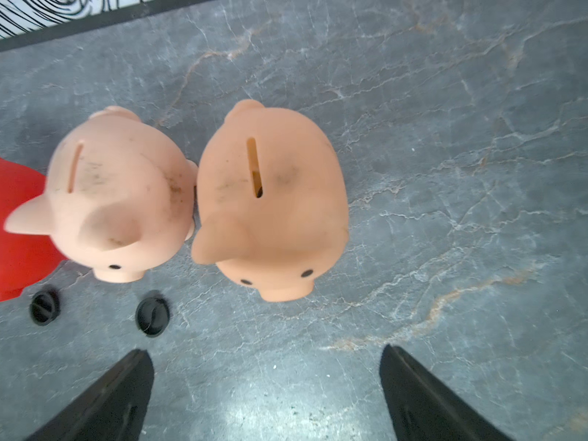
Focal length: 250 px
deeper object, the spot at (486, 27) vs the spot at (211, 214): the spot at (486, 27)
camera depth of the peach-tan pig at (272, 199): 127 mm
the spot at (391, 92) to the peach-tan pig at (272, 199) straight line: 170 mm
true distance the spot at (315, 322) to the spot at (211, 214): 140 mm
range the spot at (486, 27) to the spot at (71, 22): 458 mm
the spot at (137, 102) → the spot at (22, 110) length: 163 mm
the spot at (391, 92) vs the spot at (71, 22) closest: the spot at (391, 92)
